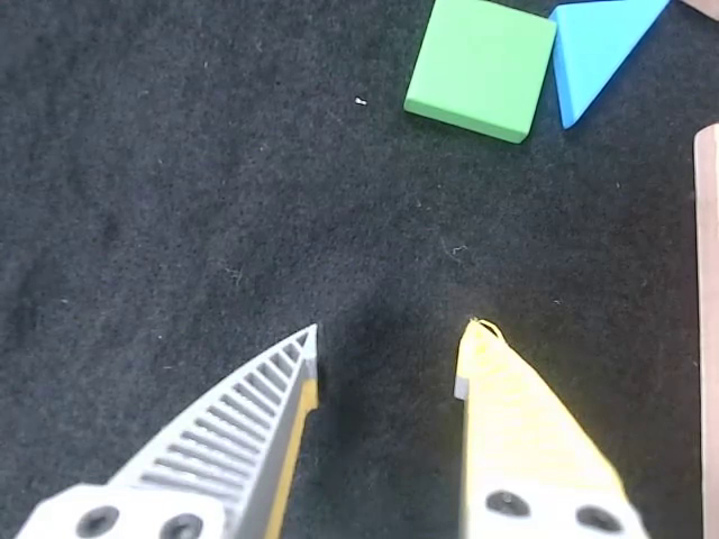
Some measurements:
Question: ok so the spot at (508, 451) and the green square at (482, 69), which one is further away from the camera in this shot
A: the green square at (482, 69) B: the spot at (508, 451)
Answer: A

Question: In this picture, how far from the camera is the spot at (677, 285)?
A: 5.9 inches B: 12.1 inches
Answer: A

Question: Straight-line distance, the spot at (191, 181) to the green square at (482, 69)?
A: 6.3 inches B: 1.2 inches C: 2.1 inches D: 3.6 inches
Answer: D

